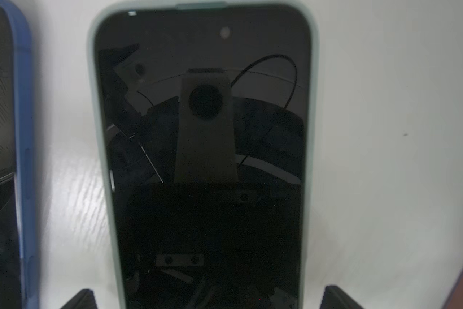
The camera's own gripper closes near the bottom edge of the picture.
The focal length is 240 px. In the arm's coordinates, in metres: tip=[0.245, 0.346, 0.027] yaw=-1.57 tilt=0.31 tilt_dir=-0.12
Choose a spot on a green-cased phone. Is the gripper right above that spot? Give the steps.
Green-cased phone: at (201, 176)
Where the gripper would land: (208, 294)
Offset right in the image ≈ -0.003 m
Offset up in the image ≈ 0.047 m
Image right, in the arm's axes = (cos(yaw), sin(yaw)) = (cos(-1.57), sin(-1.57)) = (0.001, -1.000)
Image up, in the arm's axes = (-sin(yaw), cos(yaw)) = (1.000, 0.001)
Move = offset right · image right + offset up · image up = -0.003 · (0.001, -1.000) + 0.047 · (1.000, 0.001) = (0.047, 0.003) m
Target = tip + move = (0.245, 0.346) + (0.047, 0.003) = (0.292, 0.349) m
Distance to move = √(0.047² + 0.003²) = 0.047 m
Lined up (within 0.02 m)? 0.047 ≥ 0.02, so no
